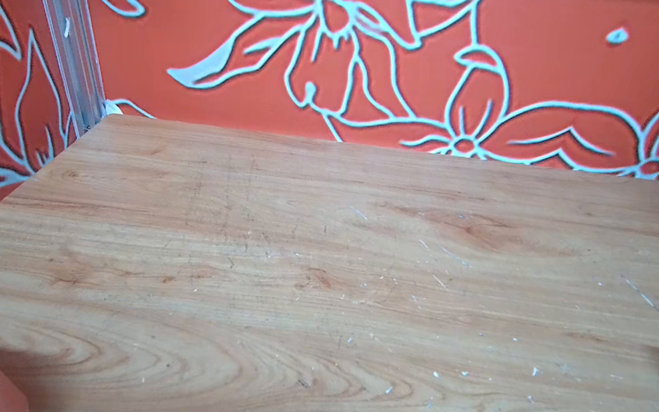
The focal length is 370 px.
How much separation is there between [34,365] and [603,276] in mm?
421

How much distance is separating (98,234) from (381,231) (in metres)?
0.244

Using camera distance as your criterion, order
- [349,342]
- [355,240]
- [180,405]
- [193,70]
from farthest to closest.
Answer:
1. [193,70]
2. [355,240]
3. [349,342]
4. [180,405]

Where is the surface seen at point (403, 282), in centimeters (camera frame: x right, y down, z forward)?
(5.5, 5.6, 29.6)

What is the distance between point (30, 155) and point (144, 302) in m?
0.283

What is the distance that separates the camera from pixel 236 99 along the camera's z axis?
494mm

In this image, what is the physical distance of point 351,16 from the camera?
456 mm

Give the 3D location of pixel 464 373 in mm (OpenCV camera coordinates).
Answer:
(80, 97, 237)

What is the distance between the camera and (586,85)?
0.505 meters

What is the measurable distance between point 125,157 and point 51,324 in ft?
0.726

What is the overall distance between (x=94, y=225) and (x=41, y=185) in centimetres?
9.2

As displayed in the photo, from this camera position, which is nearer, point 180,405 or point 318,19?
point 180,405

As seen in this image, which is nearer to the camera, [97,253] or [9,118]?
[97,253]

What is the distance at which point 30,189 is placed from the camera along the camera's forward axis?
314mm

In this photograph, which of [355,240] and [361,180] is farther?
[361,180]

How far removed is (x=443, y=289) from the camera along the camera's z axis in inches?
11.71

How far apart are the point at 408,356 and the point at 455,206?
0.197 meters

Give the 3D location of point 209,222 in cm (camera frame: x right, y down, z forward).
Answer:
(-10.7, 1.4, 31.6)

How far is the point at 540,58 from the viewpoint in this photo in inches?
19.27

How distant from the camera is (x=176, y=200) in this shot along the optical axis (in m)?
0.335

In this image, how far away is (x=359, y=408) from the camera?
8.02 inches

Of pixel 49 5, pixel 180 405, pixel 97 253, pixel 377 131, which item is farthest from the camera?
pixel 377 131

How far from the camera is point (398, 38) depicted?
0.471 metres
